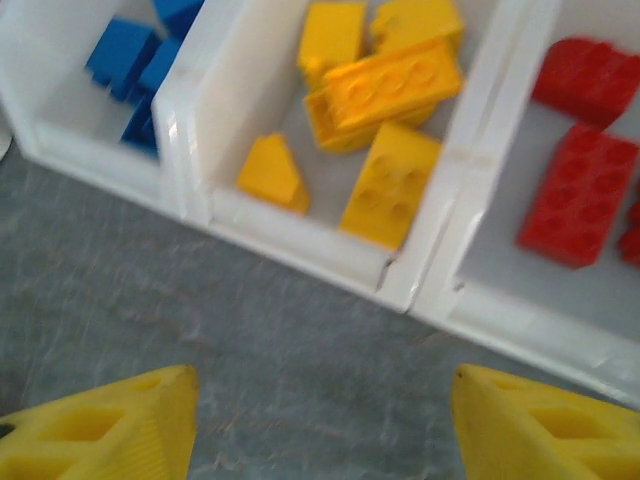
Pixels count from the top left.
**Question:** please estimate depth for the spot at pixel <120, 401>
Roughly is fine.
**Answer:** around 0.07 metres

**Question:** Estimate the distance from the camera to the spot at pixel <18, 190>. Roughly is fine.
**Answer:** around 0.27 metres

**Question:** If you measured from the camera, would the spot at pixel <497, 196> or the spot at pixel <453, 178> be closer?
**Answer:** the spot at pixel <453, 178>

**Question:** Given the spot at pixel <89, 313> and the spot at pixel <262, 178>, return the one farther from the camera.
**Answer:** the spot at pixel <89, 313>

**Question:** please estimate depth for the spot at pixel <494, 243>
Roughly is fine.
**Answer:** around 0.20 metres

**Question:** How far would I have to move to get from the spot at pixel <120, 401> to the spot at pixel <497, 196> in a straight line? Roughly is fine.
**Answer:** around 0.20 metres

**Question:** How far are the spot at pixel <262, 178> and the spot at pixel <89, 313> from each other? Roughly is fine.
**Answer:** around 0.14 metres

